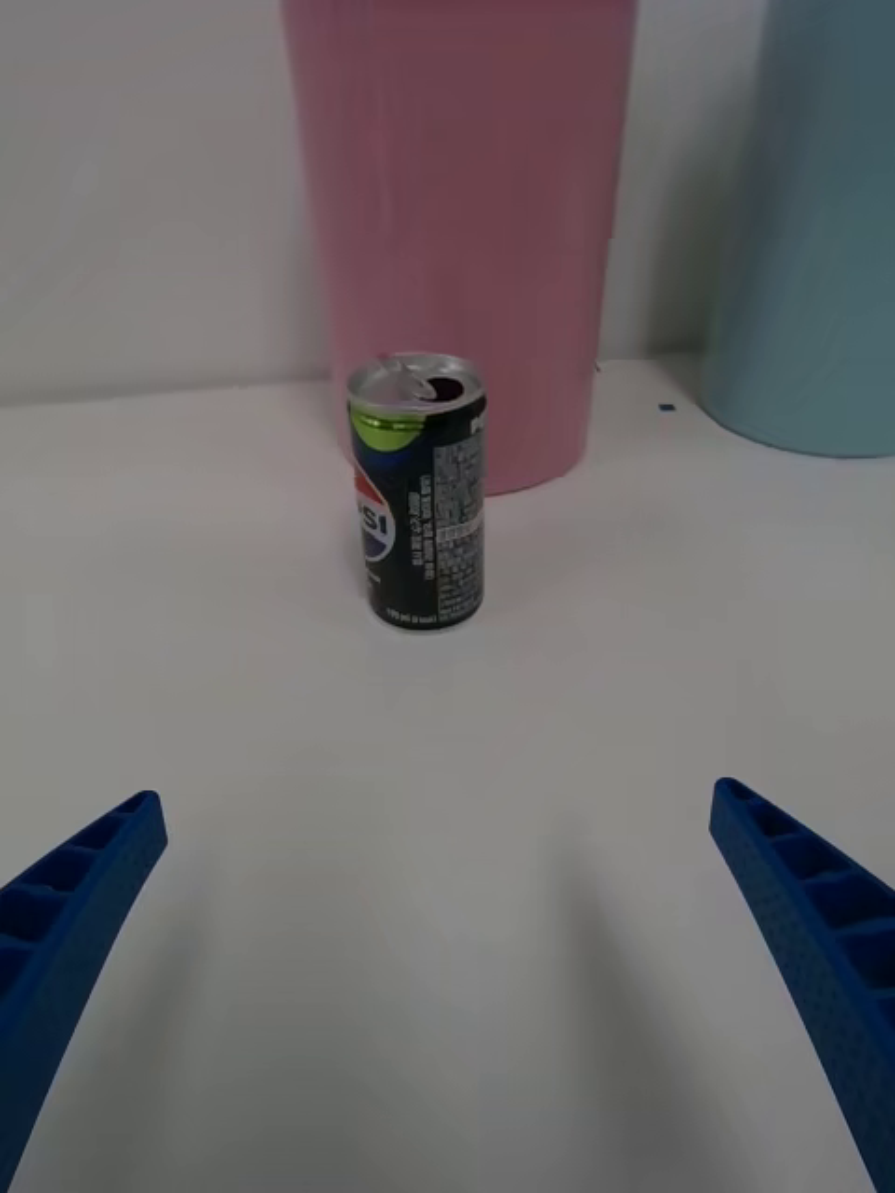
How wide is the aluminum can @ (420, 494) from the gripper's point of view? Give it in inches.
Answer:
1.9 in
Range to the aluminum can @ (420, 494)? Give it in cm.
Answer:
27.3 cm
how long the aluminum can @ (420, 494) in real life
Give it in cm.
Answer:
11.2 cm
